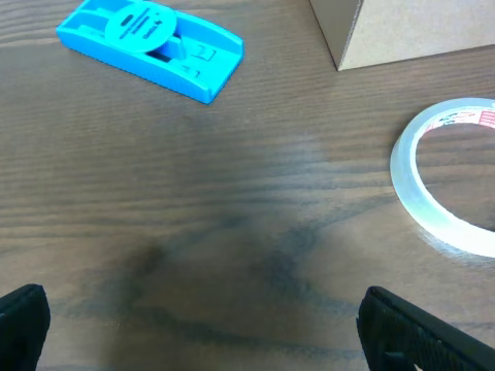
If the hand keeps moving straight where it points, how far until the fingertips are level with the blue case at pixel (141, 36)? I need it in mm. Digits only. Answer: 188
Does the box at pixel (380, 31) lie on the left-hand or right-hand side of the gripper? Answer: right
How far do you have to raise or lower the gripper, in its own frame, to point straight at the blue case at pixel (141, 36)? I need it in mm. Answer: 63 up
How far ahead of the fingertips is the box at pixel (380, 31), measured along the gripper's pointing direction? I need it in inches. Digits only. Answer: 6.4
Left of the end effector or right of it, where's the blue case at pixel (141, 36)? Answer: left
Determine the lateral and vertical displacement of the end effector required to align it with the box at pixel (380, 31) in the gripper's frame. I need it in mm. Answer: 115 right; 67 up
